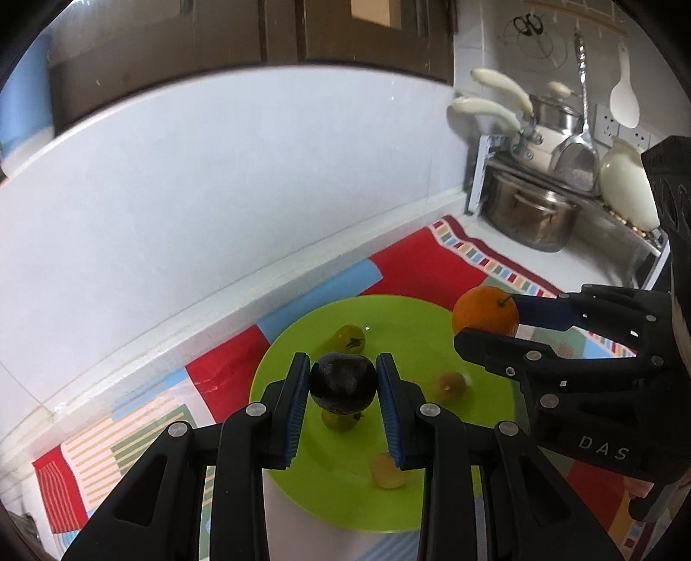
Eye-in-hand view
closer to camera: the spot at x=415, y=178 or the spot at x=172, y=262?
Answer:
The spot at x=172, y=262.
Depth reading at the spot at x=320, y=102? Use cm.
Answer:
19.8 centimetres.
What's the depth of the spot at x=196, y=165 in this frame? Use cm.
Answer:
16.2 centimetres.
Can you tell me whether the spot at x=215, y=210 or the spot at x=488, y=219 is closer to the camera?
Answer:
The spot at x=215, y=210.
